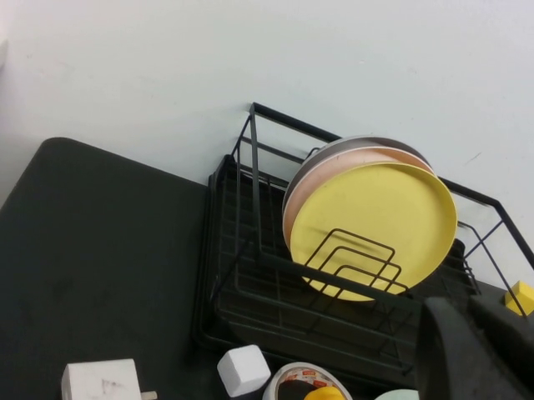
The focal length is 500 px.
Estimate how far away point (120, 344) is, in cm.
47.2
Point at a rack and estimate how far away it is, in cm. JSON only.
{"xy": [286, 312], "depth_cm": 58.5}
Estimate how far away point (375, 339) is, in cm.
62.1
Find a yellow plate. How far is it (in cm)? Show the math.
Location: (394, 204)
Endpoints: (307, 198), (450, 245)
Size in pixels = sqrt((450 - 307)^2 + (245 - 198)^2) = 151 px
Real size ≈ 18.2 cm
Depth = focal length * real size / size in pixels = 500 * 18.2 / 151 = 60.3 cm
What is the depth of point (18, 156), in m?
0.739
